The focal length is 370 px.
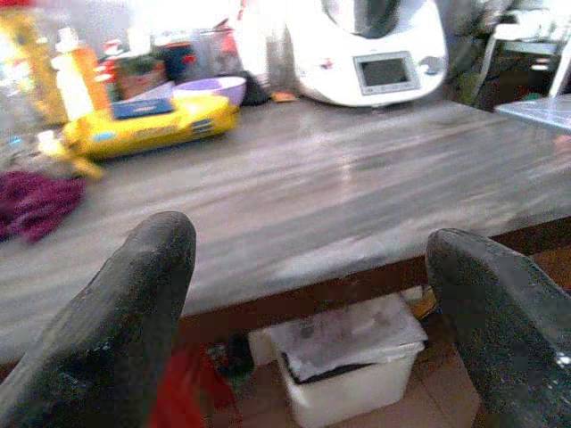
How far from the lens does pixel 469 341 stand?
0.261 ft

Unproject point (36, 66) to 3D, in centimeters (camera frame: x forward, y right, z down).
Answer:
(65.7, -46.0, -26.8)

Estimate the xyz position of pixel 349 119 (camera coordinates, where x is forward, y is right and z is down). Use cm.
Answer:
(60.7, 10.2, -15.8)

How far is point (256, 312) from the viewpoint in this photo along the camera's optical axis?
10.92 inches

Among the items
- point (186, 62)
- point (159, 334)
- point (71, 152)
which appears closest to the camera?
point (159, 334)

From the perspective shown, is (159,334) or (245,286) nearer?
(159,334)

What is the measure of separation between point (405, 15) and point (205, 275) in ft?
2.03

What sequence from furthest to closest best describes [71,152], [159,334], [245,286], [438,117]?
[438,117] → [71,152] → [245,286] → [159,334]

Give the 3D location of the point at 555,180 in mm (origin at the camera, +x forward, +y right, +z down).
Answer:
(370, 275, -34)

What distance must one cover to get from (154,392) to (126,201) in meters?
0.37

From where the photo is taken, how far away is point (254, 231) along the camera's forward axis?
33.0 cm

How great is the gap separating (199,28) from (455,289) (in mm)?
825

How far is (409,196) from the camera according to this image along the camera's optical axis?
364mm

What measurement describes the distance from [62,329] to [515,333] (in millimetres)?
78

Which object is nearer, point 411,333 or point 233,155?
point 233,155

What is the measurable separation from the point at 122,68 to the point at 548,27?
81.7 cm

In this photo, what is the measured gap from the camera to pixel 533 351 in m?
0.06

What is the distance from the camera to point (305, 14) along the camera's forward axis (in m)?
0.64

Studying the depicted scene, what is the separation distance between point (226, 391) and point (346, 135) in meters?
0.65

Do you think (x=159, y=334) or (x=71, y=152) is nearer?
(x=159, y=334)

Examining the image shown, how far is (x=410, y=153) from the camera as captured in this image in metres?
0.46

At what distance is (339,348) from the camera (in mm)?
745

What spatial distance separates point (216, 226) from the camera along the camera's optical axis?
0.34 metres
